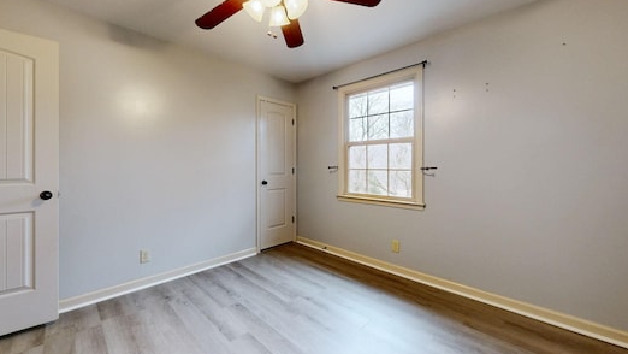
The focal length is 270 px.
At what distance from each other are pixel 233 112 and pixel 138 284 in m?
2.04

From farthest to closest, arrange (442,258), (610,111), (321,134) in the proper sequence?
(321,134), (442,258), (610,111)

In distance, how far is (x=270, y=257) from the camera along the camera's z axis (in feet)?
10.9

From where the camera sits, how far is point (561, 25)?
2.05m

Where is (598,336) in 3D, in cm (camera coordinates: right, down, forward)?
(185, 104, 201)

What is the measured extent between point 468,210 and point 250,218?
2.34m

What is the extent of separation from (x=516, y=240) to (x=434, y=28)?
1912mm

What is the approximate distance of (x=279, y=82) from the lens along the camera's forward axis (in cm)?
367

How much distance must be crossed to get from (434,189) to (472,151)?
0.47m

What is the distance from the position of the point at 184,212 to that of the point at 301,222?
170 cm

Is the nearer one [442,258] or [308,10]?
[308,10]

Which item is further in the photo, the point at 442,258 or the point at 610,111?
the point at 442,258

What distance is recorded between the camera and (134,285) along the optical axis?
7.75 ft

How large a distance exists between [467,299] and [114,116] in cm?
345

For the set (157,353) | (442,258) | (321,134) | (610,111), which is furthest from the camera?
(321,134)

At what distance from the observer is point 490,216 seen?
241 cm

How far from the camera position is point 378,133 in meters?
3.18

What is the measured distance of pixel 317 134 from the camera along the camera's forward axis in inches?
145

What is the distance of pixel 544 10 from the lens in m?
2.10

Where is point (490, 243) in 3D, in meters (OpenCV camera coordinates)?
(1.44, 0.54, 2.42)

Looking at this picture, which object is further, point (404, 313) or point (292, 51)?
point (292, 51)

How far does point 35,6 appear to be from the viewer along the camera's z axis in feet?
5.80

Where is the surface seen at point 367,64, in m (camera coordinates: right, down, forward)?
(0.59, -1.31, 3.12)
